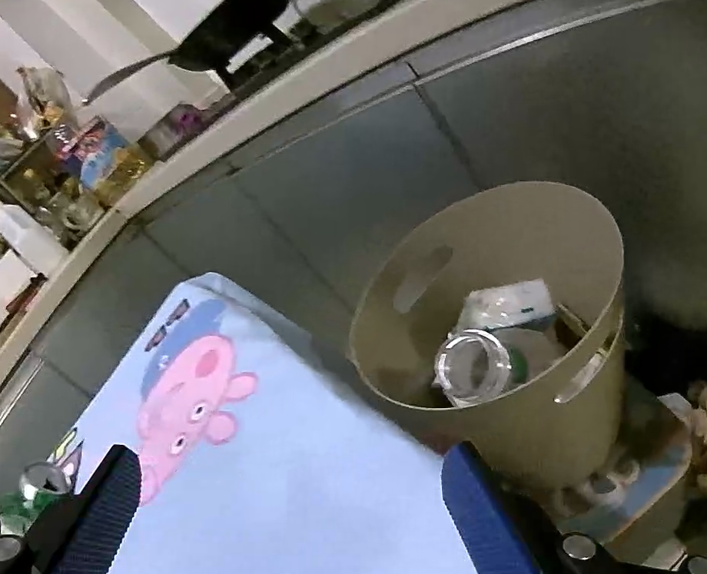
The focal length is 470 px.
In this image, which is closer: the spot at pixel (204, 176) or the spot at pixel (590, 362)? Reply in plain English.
It looks like the spot at pixel (590, 362) is nearer.
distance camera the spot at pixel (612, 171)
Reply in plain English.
Depth: 46.1 cm.
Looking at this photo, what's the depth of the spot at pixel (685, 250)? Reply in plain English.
It's 47.6 cm away.
